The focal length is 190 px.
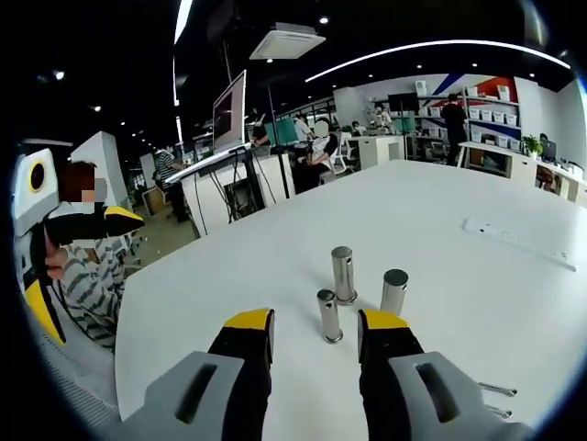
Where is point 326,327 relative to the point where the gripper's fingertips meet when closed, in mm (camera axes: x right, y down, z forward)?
(13, 24, 21)

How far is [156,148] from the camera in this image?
356.2cm

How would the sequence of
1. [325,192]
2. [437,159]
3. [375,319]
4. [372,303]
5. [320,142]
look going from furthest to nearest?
[437,159] → [320,142] → [325,192] → [372,303] → [375,319]

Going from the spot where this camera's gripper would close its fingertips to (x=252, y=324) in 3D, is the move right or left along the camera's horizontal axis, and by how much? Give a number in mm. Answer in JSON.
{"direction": "left", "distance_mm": 30}

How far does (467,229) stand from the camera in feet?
0.842

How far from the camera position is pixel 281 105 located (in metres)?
1.582

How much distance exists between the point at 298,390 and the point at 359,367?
54 mm

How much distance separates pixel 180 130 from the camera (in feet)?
12.197

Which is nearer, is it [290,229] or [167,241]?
[290,229]

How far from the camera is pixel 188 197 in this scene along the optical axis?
1.676 metres

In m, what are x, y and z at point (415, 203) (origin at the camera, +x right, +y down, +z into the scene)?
(0.246, -0.049, 0.387)

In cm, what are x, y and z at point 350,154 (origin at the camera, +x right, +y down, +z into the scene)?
(88.3, -136.6, 354.2)

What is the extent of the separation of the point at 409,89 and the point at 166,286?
6.054 metres

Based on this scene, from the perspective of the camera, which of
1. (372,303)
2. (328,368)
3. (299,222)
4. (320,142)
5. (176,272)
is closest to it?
(328,368)

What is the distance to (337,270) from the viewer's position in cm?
17.5

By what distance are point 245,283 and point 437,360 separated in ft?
0.803

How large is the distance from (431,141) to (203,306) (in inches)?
209.35

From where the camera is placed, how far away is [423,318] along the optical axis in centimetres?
15.0

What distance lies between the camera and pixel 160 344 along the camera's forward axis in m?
0.151

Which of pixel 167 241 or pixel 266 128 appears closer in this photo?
pixel 266 128

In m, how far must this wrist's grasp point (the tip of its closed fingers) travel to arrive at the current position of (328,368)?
0.060

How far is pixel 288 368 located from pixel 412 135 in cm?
532.1

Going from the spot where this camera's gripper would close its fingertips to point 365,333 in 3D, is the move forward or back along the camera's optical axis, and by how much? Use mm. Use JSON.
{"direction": "back", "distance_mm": 48}

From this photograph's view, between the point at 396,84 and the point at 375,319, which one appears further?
the point at 396,84

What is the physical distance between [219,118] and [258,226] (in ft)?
1.713

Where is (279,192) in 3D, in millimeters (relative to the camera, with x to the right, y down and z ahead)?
(-281, -352, 2065)

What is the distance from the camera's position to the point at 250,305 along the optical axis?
21.1 centimetres
